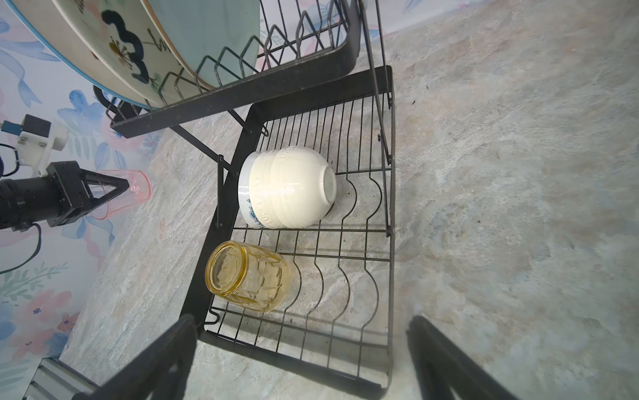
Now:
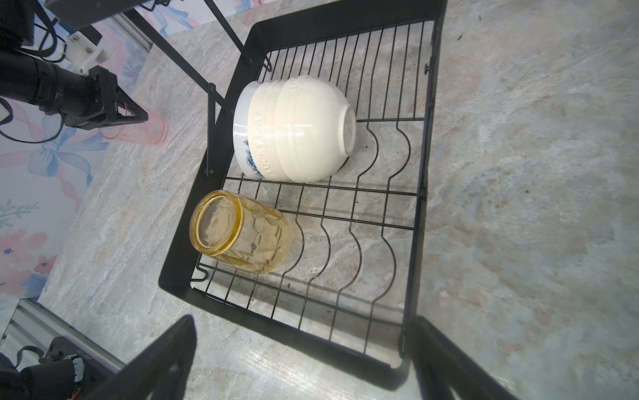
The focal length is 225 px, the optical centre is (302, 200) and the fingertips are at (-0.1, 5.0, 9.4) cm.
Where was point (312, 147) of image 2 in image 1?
[301, 200]
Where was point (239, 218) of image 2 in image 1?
[245, 263]
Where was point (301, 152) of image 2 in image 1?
[292, 205]
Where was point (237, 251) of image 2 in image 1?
[245, 291]
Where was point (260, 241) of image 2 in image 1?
[264, 281]
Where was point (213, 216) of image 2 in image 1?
[223, 263]
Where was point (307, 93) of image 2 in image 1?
[294, 160]
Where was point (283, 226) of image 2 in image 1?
[283, 267]
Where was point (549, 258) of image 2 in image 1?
[503, 276]
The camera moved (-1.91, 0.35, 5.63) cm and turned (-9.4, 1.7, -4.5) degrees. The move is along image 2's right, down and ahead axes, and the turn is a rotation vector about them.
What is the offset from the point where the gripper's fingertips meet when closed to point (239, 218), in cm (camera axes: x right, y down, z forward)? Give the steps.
Match in image 1: (245, 263)
Lens distortion: small
With the camera's turn undone = (245, 263) rotated by (9.4, -1.7, 4.5) degrees = (236, 220)
Parallax in x = 236 - 239 = -3 px, too small to triangulate
Estimated depth: about 21.4 cm
Right of the camera = (x - centre x) * depth / focal length = (239 - 302) * 21.4 / 225 = -6.0 cm
Down from the camera = (y - centre y) * depth / focal length = (218 - 200) * 21.4 / 225 = 1.7 cm
Offset = (right, down, depth) - fingertips = (-6.0, 1.7, 21.4) - (-0.1, 5.0, 9.4) = (-5.9, -3.3, 12.0) cm
Would closing now pinch that exact spot? no
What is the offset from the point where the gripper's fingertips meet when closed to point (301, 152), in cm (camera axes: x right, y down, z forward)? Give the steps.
Match in image 1: (292, 205)
Lens distortion: small
With the camera's turn undone = (292, 205) rotated by (9.4, -1.7, 4.5) degrees = (286, 167)
Parallax in x = 286 - 301 = -15 px
Pixels from centre = 286 - 302 = -16 px
Depth = (focal length * move right - pixels from centre * move ahead) / parallax = (225 * (-1.91) - (-16) * 5.63) / (-15) = (-429.75 - (-90.08)) / (-15) = -339.67 / (-15) = 22.6 cm
Right of the camera: about -0.1 cm
Down from the camera: about -4.5 cm
Offset = (right, down, depth) - fingertips = (-0.1, -4.5, 22.6) - (-0.1, 5.0, 9.4) = (0.0, -9.5, 13.2) cm
Would closing now pinch that exact spot? no
